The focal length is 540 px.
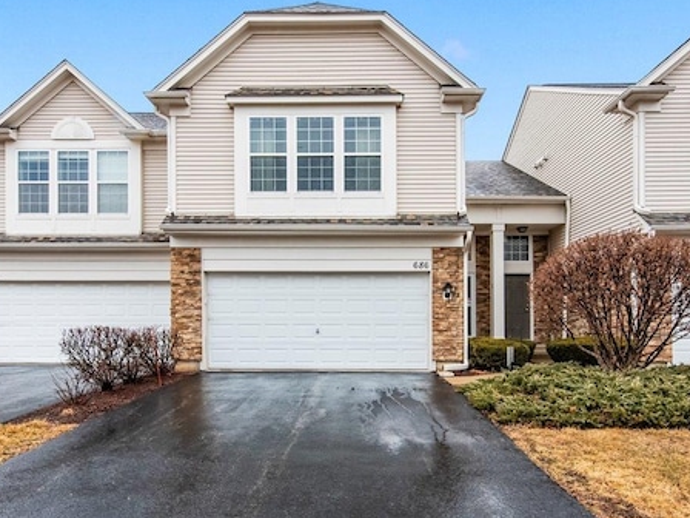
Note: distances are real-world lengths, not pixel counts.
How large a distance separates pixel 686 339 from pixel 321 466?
10.0m

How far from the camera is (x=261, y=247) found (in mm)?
11984

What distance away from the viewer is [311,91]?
39.4ft

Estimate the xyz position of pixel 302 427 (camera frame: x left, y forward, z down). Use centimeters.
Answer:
(57, 730, 222)

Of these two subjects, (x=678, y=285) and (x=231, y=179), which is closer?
(x=678, y=285)

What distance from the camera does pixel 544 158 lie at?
60.4 ft

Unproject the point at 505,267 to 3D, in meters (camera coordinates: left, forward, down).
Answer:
(-4.88, 16.77, 0.23)

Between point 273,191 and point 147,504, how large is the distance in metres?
8.26

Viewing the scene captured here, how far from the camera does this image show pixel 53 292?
1406cm

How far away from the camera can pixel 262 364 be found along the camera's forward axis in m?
12.1

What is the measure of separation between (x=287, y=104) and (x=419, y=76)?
310cm

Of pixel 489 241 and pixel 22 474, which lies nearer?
pixel 22 474

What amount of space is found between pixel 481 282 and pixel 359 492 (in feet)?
39.7

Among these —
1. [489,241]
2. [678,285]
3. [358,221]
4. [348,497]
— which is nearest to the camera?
[348,497]

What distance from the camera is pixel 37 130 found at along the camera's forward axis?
1412 centimetres

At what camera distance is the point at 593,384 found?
8.23 meters

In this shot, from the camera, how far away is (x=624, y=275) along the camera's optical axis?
9117 millimetres

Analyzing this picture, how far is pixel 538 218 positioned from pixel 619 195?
2770 millimetres

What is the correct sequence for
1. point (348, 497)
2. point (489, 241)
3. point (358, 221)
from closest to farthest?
point (348, 497) → point (358, 221) → point (489, 241)

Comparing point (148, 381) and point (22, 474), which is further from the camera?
point (148, 381)

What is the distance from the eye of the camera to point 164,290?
46.7 ft

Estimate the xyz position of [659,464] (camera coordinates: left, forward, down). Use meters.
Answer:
(-3.19, 5.77, 2.08)

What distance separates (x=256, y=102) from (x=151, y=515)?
367 inches
